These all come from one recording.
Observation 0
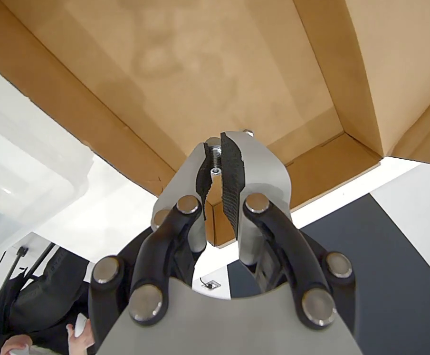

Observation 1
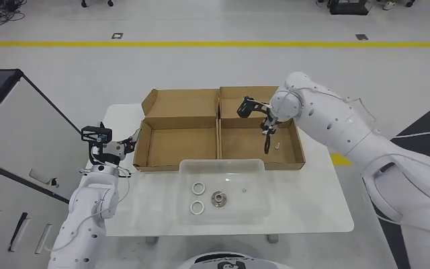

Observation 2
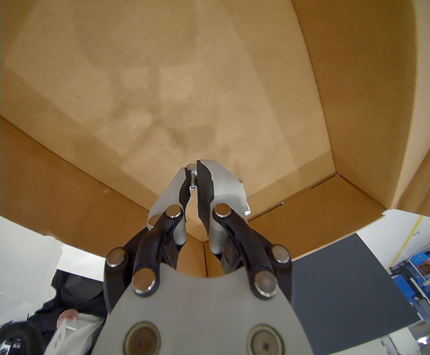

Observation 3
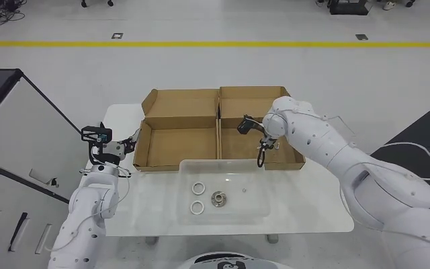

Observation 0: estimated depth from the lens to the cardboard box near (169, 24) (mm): 186
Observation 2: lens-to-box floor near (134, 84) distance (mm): 109
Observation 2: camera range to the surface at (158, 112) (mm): 123
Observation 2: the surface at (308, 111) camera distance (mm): 135
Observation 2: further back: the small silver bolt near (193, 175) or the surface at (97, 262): surface at (97, 262)
